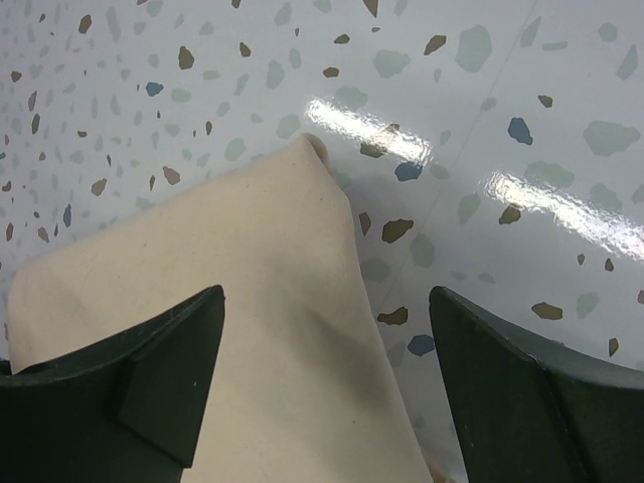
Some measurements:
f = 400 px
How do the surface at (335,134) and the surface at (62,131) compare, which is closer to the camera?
The surface at (335,134)
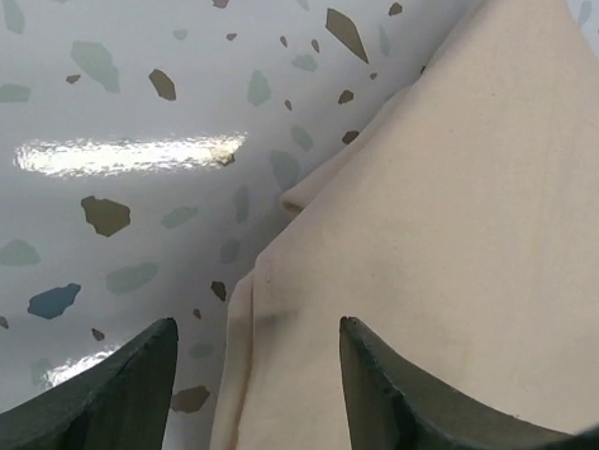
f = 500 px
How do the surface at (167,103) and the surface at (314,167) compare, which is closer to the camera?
The surface at (167,103)
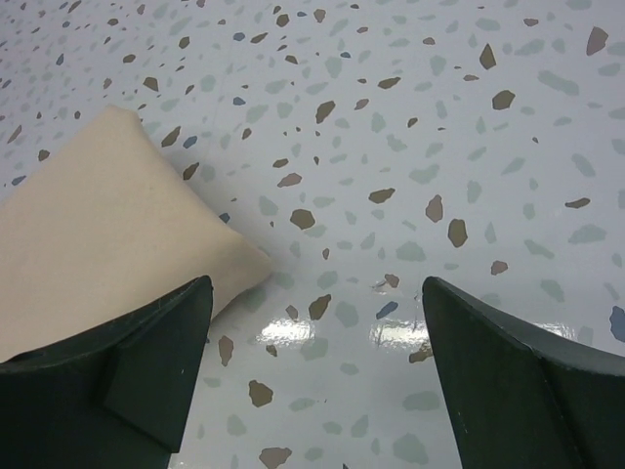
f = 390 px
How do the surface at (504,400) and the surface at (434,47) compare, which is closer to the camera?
The surface at (504,400)
